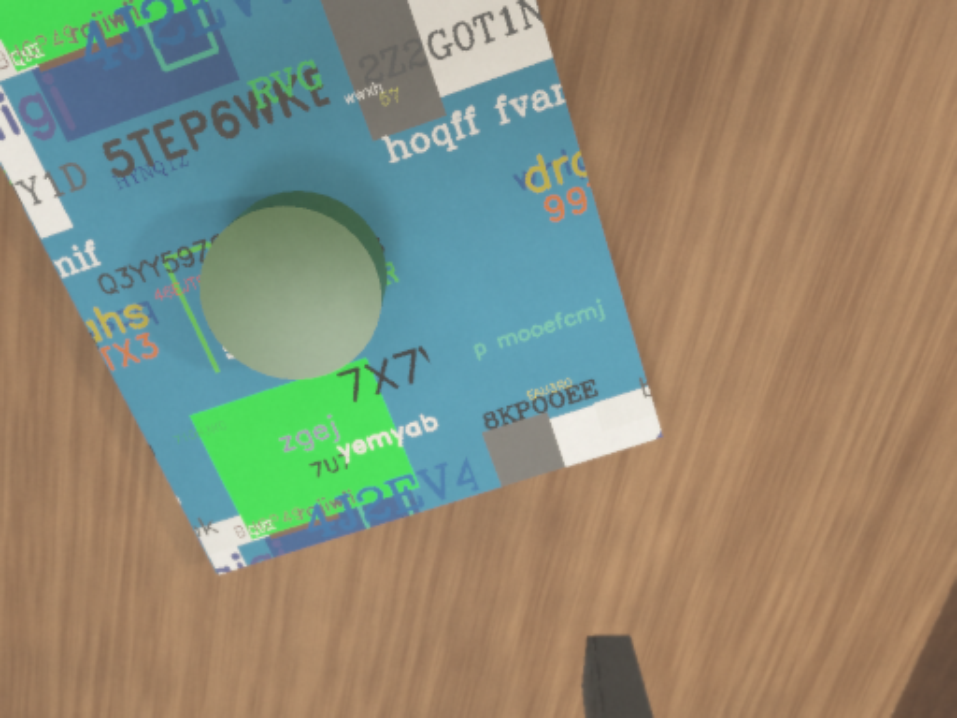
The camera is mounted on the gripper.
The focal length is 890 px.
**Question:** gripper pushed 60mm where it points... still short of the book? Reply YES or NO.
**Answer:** YES

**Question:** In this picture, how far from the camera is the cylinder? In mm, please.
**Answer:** approx. 232mm

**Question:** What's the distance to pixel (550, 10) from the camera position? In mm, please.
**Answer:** approx. 241mm

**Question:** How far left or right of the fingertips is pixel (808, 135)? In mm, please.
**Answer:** right by 122mm

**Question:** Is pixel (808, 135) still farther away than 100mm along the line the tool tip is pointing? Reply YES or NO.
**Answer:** YES

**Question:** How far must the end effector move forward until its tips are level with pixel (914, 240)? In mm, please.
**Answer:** approx. 158mm

